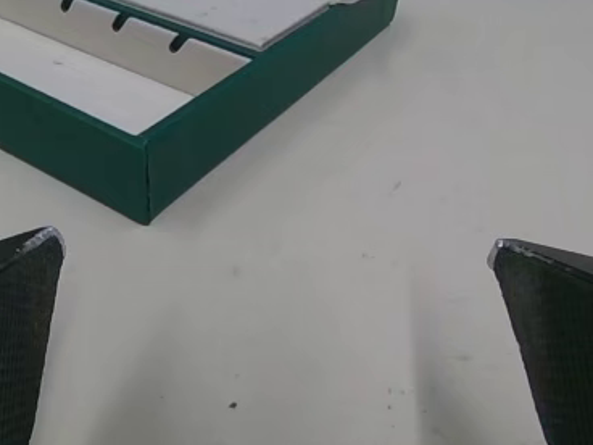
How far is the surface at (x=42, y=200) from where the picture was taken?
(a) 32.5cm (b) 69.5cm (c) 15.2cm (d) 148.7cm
c
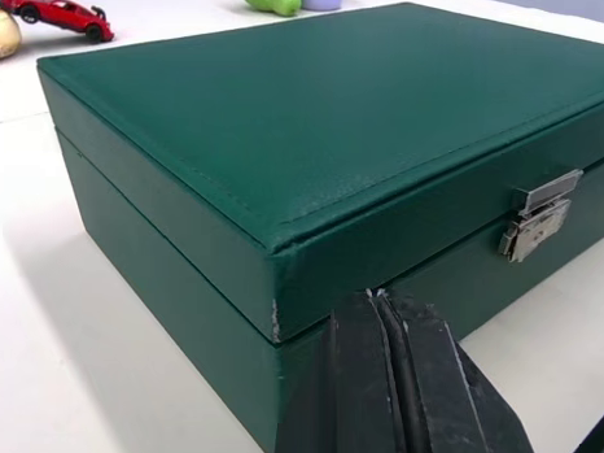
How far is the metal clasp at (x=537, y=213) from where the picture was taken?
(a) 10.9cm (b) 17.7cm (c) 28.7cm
b
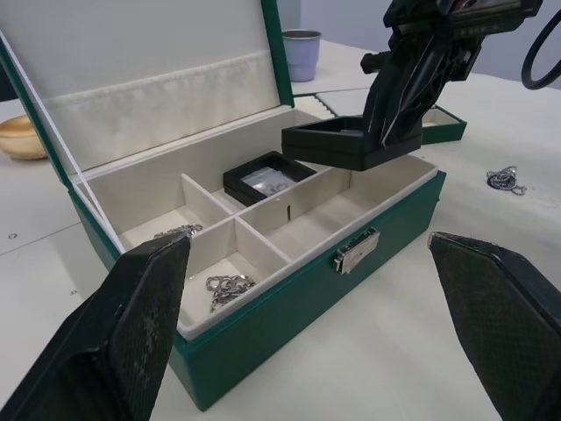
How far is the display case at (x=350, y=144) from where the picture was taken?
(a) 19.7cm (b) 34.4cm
a
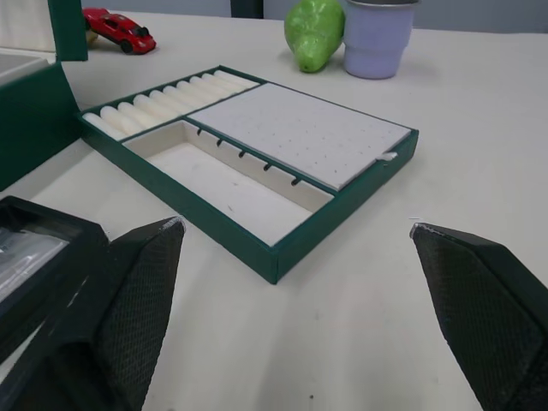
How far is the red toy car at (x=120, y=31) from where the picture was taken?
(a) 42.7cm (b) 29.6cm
a
